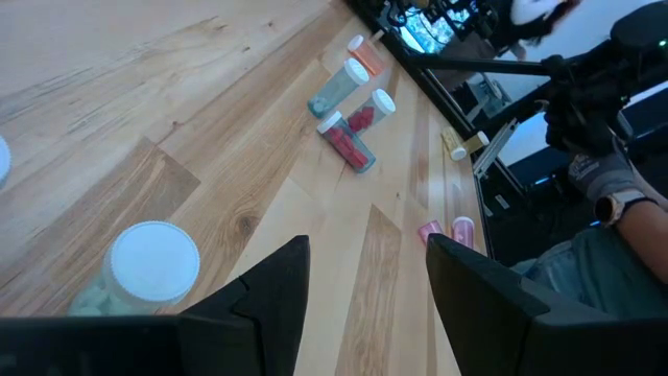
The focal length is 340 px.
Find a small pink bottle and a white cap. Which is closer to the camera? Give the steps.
Small pink bottle: pixel (462, 224), depth ≈ 43.4 cm
White cap: pixel (356, 71), depth ≈ 30.6 cm
Depths: 30.6 < 43.4
Closer: white cap
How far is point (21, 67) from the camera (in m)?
0.16
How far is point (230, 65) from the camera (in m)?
0.28
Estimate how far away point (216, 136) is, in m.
0.23
